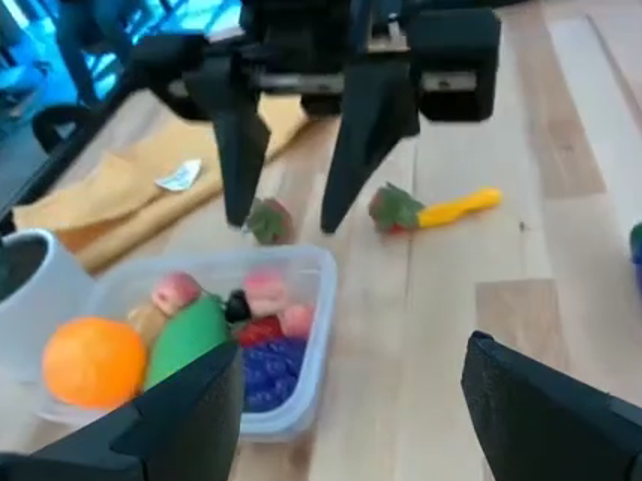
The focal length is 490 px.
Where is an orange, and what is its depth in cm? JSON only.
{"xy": [95, 352], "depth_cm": 26.5}
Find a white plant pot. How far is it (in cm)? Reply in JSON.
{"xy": [8, 330], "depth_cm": 32.6}
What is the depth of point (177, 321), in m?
0.297
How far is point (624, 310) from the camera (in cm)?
26.9
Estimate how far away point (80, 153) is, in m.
0.647
